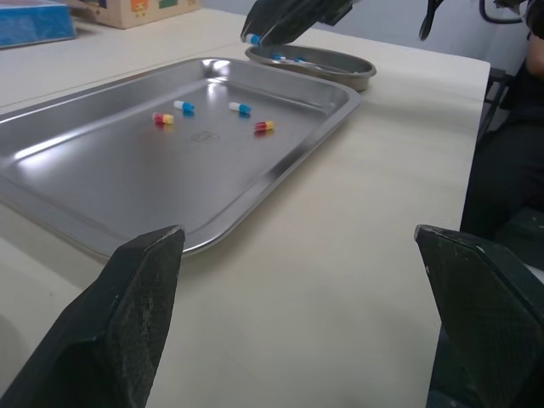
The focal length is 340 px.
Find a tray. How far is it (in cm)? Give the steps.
Pixel: (57, 140)
Endpoints: (11, 207), (351, 111)
Size in pixels = sqrt((351 - 11)**2 + (207 - 111)**2) = 353 px
Physical size ~ 25.6 cm
Depth = focal length * physical size / size in pixels = 340 * 25.6 / 353 = 24.7 cm
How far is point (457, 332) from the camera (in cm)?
8.1
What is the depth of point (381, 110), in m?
0.364
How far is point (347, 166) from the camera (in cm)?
26.4
